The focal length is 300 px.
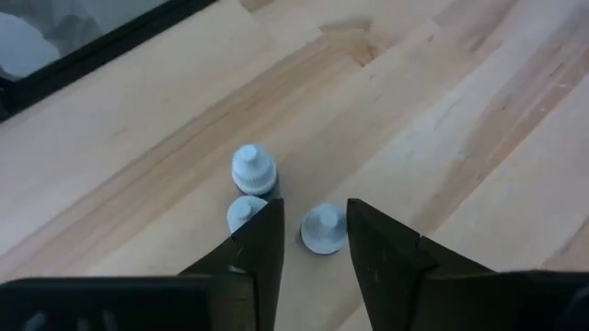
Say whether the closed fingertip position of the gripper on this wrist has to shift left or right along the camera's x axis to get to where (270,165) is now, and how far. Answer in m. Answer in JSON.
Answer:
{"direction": "left", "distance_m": 0.019}

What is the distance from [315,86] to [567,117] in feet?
0.471

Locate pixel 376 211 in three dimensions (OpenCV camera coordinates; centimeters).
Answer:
(2.7, 1.4, 9.4)

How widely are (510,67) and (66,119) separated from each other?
256mm

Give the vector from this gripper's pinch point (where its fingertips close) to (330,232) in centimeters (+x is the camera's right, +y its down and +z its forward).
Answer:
(0.5, 0.9, 1.2)

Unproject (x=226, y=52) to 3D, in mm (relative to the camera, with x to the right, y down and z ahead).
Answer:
(-39, -67, 178)

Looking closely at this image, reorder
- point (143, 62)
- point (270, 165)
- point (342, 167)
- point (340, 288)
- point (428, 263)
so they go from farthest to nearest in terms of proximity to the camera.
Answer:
point (143, 62)
point (342, 167)
point (340, 288)
point (270, 165)
point (428, 263)

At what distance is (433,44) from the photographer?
0.185 metres

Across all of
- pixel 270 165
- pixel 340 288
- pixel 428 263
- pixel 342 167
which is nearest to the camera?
pixel 428 263

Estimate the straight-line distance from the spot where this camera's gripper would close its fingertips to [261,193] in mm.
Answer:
26

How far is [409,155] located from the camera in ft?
0.514

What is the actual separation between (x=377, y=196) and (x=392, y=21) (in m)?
0.117

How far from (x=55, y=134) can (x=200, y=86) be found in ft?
0.259

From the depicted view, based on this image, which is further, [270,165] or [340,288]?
[340,288]

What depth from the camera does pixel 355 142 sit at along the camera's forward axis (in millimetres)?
159

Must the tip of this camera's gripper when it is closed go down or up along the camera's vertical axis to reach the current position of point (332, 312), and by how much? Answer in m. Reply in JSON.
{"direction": "down", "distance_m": 0.045}

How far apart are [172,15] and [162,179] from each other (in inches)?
4.32

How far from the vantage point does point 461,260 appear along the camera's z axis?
64 mm

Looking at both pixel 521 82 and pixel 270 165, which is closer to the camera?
pixel 270 165

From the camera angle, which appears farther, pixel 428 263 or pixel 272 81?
pixel 272 81

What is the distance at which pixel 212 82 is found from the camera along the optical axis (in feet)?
0.559

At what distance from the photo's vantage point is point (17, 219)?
0.140 m

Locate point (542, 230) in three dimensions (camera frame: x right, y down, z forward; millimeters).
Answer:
(122, 32, 144)

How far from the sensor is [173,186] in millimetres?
148

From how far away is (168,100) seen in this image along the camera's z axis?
0.165m

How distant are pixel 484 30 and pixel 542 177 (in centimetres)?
9.9

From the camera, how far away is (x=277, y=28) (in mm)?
186
